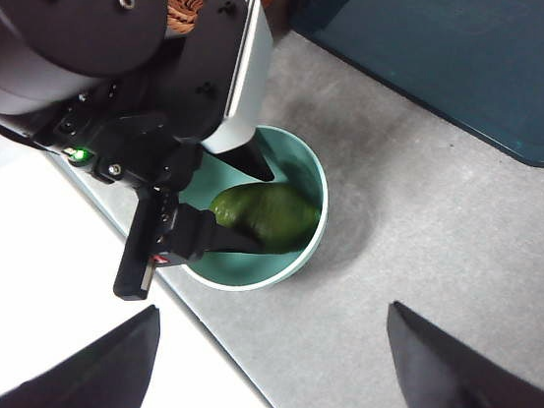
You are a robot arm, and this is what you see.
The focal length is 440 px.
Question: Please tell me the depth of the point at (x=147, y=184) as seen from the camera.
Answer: 222mm.

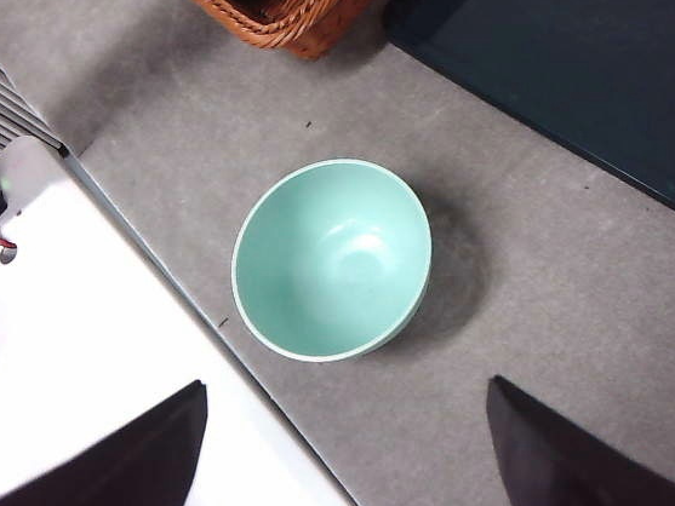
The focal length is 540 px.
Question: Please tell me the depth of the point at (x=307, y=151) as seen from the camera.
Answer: 401mm.

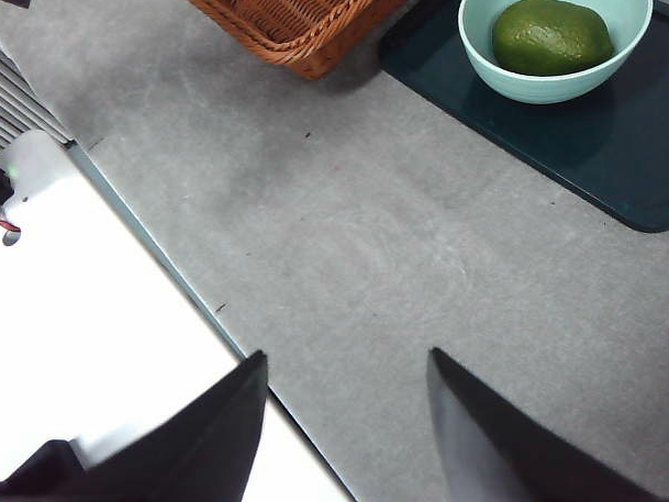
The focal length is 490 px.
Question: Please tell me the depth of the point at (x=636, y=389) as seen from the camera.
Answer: 281mm.

